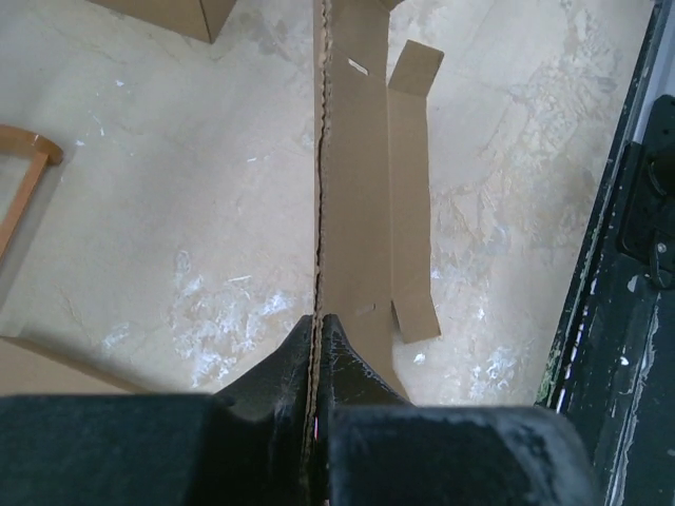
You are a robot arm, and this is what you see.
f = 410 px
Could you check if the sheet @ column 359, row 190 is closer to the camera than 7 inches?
No.

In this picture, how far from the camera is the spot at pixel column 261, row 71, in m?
0.41 meters.

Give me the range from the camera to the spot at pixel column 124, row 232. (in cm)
36 centimeters.

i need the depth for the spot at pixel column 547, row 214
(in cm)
41 centimeters.

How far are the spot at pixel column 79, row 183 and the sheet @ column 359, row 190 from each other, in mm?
256 millimeters.

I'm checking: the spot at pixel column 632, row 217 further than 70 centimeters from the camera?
No.

